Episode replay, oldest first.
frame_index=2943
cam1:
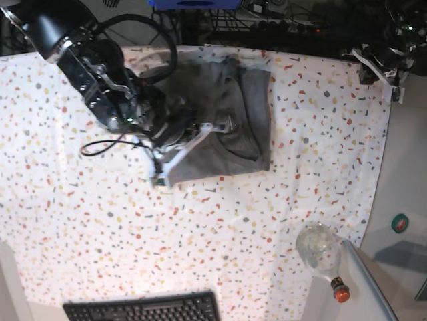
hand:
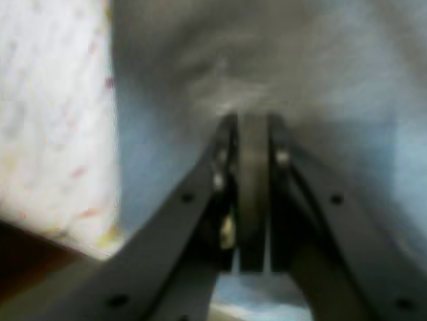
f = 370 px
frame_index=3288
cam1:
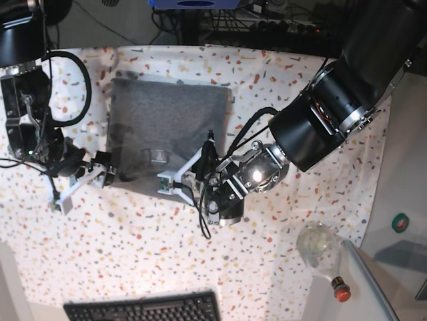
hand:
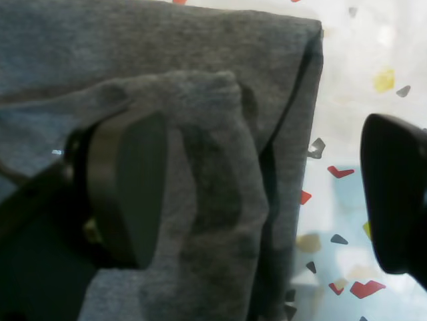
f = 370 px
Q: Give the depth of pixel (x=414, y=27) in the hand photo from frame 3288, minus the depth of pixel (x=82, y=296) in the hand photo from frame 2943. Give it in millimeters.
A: 90 mm.
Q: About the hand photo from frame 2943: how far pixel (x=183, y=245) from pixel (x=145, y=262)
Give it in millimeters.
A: Around 8 mm.
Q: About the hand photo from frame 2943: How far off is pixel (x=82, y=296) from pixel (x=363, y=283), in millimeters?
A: Around 46 mm.
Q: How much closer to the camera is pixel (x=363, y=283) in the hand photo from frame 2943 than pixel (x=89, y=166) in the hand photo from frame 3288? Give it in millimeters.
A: 20 mm.
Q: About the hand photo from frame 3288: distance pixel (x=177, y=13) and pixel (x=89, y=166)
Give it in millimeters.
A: Around 91 mm.
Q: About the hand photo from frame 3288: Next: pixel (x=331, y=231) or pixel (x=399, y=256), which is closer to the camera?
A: Pixel (x=399, y=256).
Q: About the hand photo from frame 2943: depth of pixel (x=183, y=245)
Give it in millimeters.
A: Around 71 mm.
